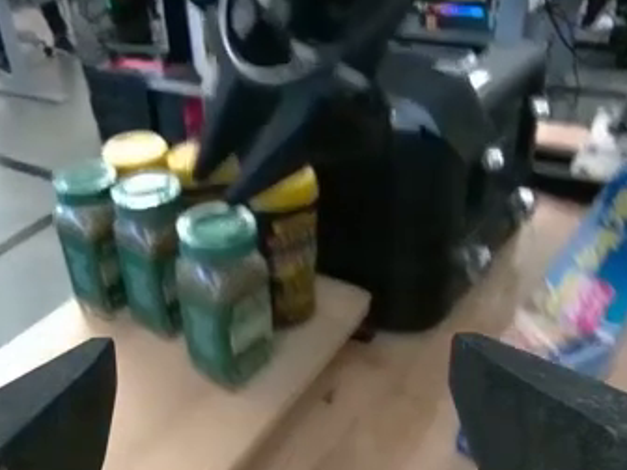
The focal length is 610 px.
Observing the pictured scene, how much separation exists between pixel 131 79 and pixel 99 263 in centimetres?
235.5

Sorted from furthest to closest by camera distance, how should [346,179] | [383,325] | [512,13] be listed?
[512,13] > [383,325] > [346,179]

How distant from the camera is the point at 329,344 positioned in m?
0.415

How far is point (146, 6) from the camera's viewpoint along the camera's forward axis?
3773 millimetres

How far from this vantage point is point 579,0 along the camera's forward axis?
2.464 meters

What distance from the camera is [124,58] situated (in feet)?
9.233

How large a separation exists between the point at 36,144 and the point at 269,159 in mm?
3059

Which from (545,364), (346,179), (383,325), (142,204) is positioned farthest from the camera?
(383,325)

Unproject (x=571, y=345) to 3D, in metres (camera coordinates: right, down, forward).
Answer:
(0.156, 0.068, 0.394)

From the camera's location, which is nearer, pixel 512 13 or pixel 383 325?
pixel 383 325

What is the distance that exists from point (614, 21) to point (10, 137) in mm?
3271

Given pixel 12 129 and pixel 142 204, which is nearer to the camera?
pixel 142 204

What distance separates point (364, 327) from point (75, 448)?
1.357 feet

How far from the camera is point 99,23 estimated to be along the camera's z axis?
375.2 cm

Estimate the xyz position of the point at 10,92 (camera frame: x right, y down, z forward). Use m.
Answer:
(-1.951, -0.927, 3.678)

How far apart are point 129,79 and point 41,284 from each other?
1059 millimetres

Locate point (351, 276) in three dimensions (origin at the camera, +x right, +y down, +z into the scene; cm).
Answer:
(2.7, 3.2, 47.1)

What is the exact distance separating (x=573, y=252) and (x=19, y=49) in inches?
161.24

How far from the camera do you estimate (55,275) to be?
1975mm

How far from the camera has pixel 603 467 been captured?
0.073 meters

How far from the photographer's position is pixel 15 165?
9.086 ft

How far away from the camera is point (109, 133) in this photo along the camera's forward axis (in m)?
2.848

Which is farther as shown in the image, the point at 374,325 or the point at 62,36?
the point at 62,36
